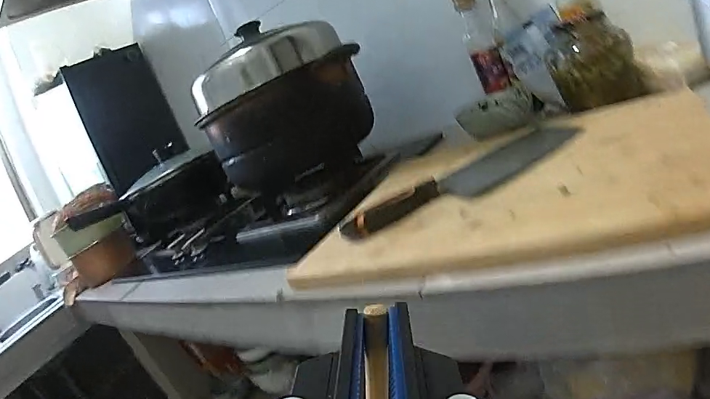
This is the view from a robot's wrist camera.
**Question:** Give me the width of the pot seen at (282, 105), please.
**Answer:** 26.3 centimeters

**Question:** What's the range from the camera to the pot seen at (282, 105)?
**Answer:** 60.8 centimeters

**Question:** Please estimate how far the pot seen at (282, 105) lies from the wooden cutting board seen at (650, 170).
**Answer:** 47.3 centimeters

